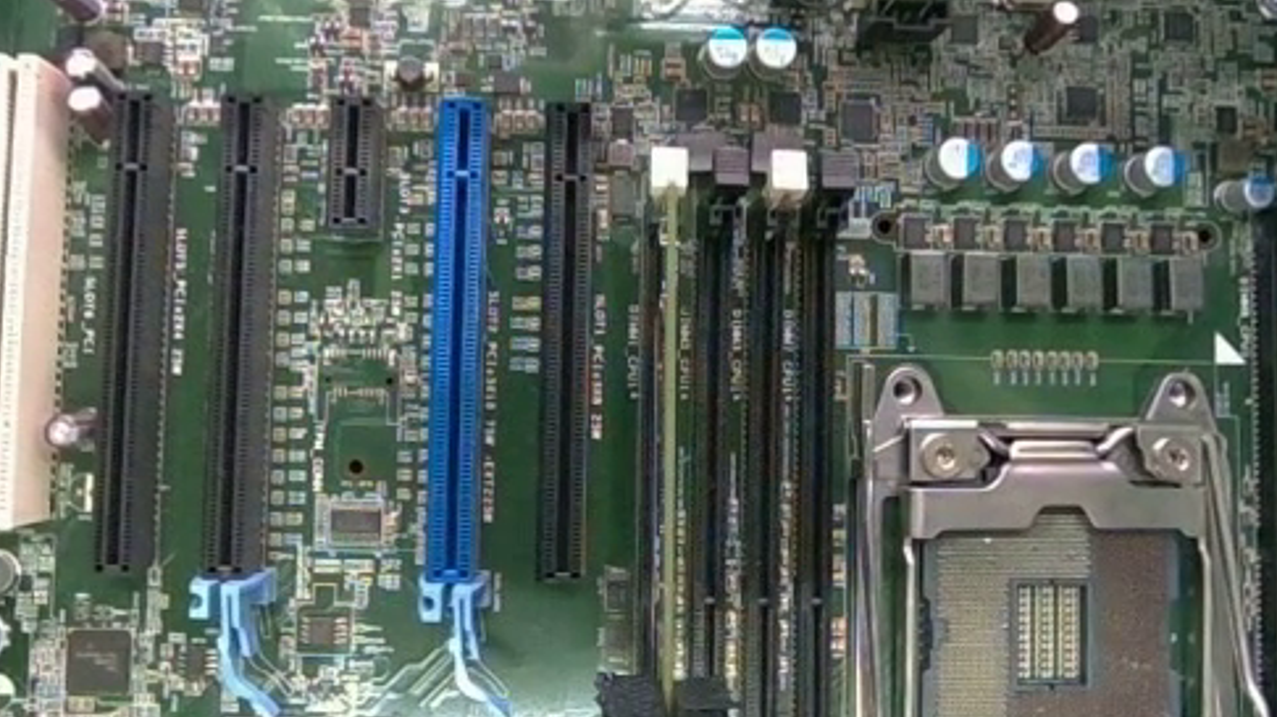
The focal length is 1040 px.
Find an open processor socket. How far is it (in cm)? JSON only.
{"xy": [1049, 605], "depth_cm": 20.3}
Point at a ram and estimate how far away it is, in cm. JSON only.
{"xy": [655, 445], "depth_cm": 20.3}
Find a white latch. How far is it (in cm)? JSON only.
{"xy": [671, 169], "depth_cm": 18.8}
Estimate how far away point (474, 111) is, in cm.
20.0
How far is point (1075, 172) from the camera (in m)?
0.20
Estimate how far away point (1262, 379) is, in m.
0.21
